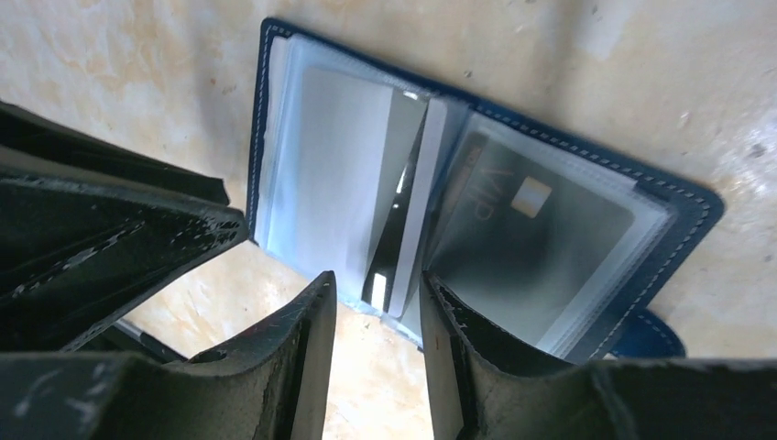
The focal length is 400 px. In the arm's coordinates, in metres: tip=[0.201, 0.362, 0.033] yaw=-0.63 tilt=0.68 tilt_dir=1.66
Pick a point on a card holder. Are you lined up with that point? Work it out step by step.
Card holder: at (667, 210)
Spot straight below the gripper: (384, 272)
Error right in the image ≈ 0.085 m
Error up in the image ≈ 0.036 m
Image right, in the arm's axes = (cos(yaw), sin(yaw)) = (cos(-0.63), sin(-0.63)) = (0.808, -0.589)
Image up, in the arm's axes = (-sin(yaw), cos(yaw)) = (0.589, 0.808)
Move = error right × image right + error up × image up = 0.085 × (0.808, -0.589) + 0.036 × (0.589, 0.808) = (0.090, -0.021) m
New position = tip + move = (0.201, 0.362) + (0.090, -0.021) = (0.291, 0.341) m
Distance to move = √(0.090² + (-0.021)²) = 0.092 m
Lined up (within 0.02 m)? 0.092 ≥ 0.02, so no
